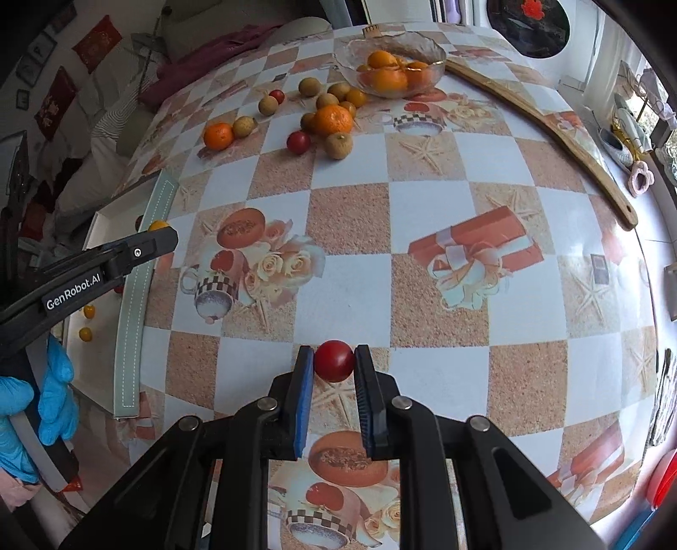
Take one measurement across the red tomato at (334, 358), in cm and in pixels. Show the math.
Physical size ≈ 2.1 cm
Opposite edges: (334, 339), (334, 382)
Apparent size = 382 - 339 = 43 px
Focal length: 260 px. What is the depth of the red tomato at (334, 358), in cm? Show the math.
Depth = focal length * physical size / apparent size = 260 * 2.1 / 43 = 12.7 cm
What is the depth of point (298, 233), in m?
0.203
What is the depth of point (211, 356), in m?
0.193
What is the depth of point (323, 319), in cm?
17.7
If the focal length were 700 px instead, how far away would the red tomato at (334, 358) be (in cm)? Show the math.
Depth = focal length * physical size / apparent size = 700 * 2.1 / 43 = 34.2 cm
